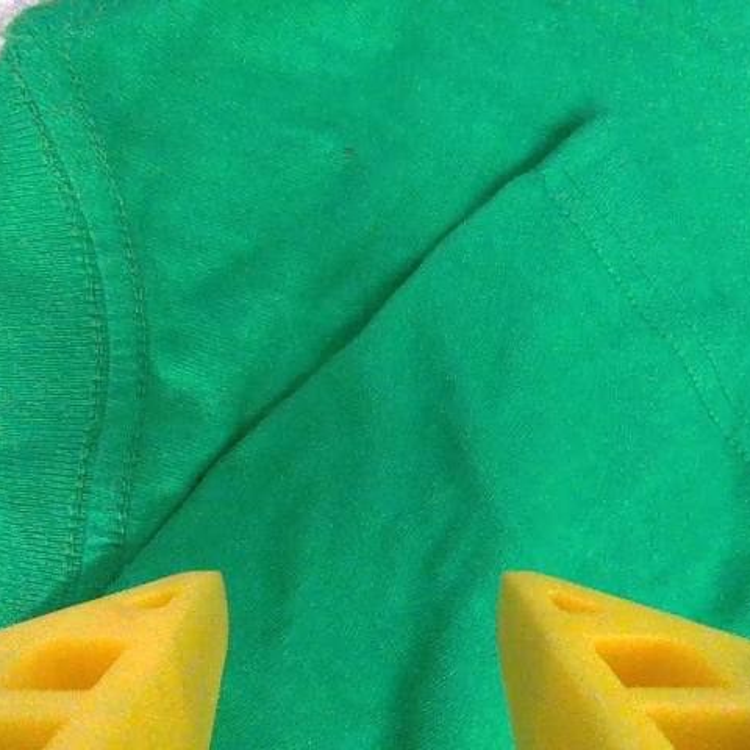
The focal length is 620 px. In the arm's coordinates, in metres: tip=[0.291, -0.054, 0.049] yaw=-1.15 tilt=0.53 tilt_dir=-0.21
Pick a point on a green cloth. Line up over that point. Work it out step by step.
Green cloth: pixel (396, 303)
Going straight down, the gripper lands at: (309, 545)
Error right in the image ~ 0.017 m
Error up in the image ~ 0.048 m
Image right, in the arm's axes = (cos(yaw), sin(yaw)) = (cos(-1.15), sin(-1.15)) = (0.408, -0.913)
Image up, in the arm's axes = (-sin(yaw), cos(yaw)) = (0.913, 0.408)
Move = error right * image right + error up * image up = 0.017 * (0.408, -0.913) + 0.048 * (0.913, 0.408) = (0.051, 0.004) m
New position = tip + move = (0.291, -0.054) + (0.051, 0.004) = (0.342, -0.050) m
Distance to move = sqrt(0.051**2 + 0.004**2) = 0.051 m
Lined up to begin with (within 0.02 m)? 0.051 >= 0.02, so no
